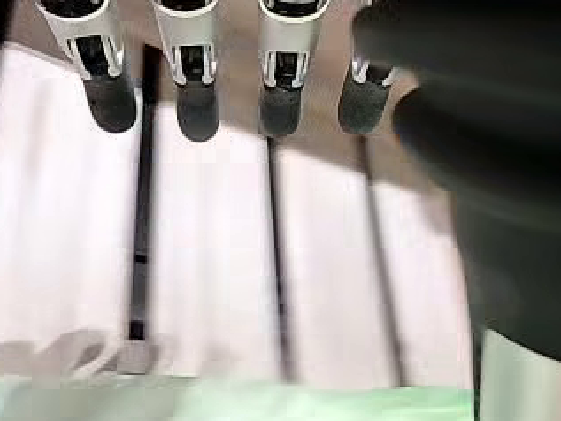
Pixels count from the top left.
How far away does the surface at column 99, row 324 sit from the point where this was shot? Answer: About 7.8 in from the camera.
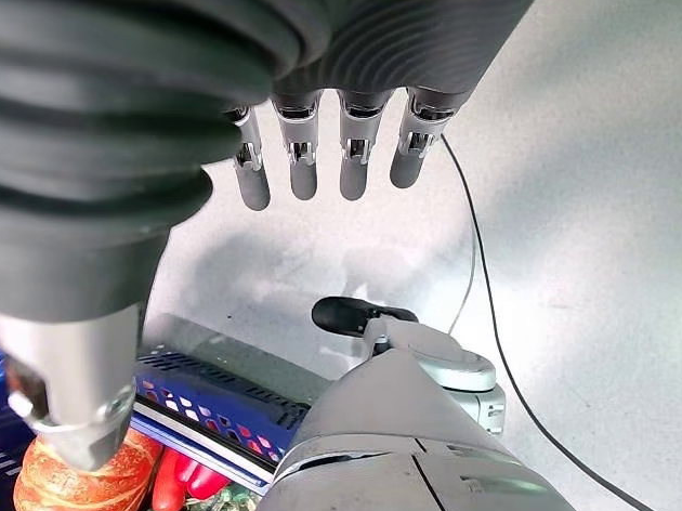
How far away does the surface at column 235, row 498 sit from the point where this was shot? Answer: About 17.4 in from the camera.
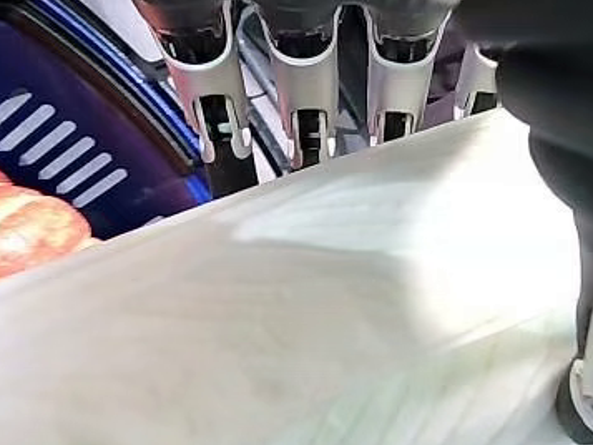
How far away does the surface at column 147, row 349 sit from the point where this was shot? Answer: About 4.2 in from the camera.
